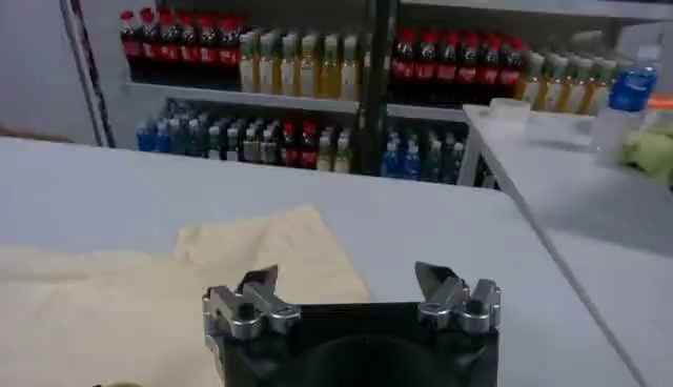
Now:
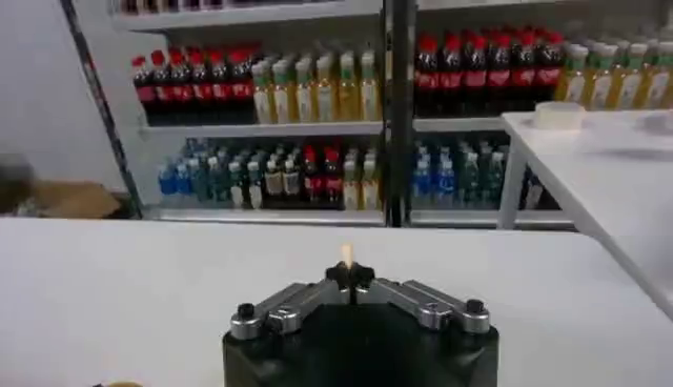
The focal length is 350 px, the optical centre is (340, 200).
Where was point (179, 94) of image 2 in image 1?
[166, 53]
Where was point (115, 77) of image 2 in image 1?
[102, 28]
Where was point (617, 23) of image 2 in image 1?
[575, 40]
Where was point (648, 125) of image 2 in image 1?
[580, 126]
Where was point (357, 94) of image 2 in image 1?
[337, 74]
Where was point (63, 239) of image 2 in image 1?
[61, 158]
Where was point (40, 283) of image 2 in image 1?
[44, 186]
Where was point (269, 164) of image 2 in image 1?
[248, 132]
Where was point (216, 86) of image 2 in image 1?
[203, 50]
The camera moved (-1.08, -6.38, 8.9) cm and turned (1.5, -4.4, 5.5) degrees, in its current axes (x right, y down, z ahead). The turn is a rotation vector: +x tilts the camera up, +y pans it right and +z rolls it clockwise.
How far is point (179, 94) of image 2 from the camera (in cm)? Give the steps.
Same point in image 1: (166, 53)
Lens distortion: small
Corrected for the turn = (166, 53) rotated by (-1.5, 4.4, -5.5) degrees = (188, 84)
Shift in y = 84 - 94 = -10 px
Pixels from centre = 84 - 200 = -116 px
Depth = (focal length * move down - pixels from centre * move ahead) / shift = (350 * (-6.38) - (-116) * 8.9) / (-10) = (-2233 - (-1032.4)) / (-10) = -1200.6 / (-10) = 120.1 cm
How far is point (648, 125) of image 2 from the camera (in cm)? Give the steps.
Same point in image 1: (580, 126)
Lens distortion: small
Corrected for the turn = (580, 126) rotated by (-1.5, 4.4, -5.5) degrees = (612, 106)
Shift in x = 612 - 648 = -36 px
Pixels from centre = 612 - 340 = 272 px
Depth = (focal length * move right - pixels from centre * move ahead) / shift = (350 * (-1.08) - 272 * 8.9) / (-36) = (-378 - 2420.8) / (-36) = -2798.8 / (-36) = 77.7 cm
